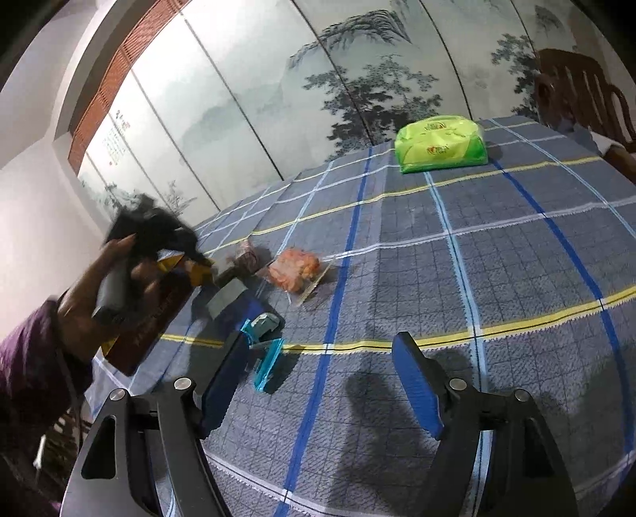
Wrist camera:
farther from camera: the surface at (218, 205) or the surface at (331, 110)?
surface at (218, 205)
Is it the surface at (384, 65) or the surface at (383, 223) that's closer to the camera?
surface at (383, 223)
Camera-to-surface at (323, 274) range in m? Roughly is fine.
0.22
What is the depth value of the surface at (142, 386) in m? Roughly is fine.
0.24
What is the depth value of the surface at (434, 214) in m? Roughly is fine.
0.23
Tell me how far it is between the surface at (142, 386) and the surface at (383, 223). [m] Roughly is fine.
0.37
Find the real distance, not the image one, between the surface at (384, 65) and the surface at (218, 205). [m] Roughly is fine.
1.21
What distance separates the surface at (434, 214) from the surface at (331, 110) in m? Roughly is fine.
0.91
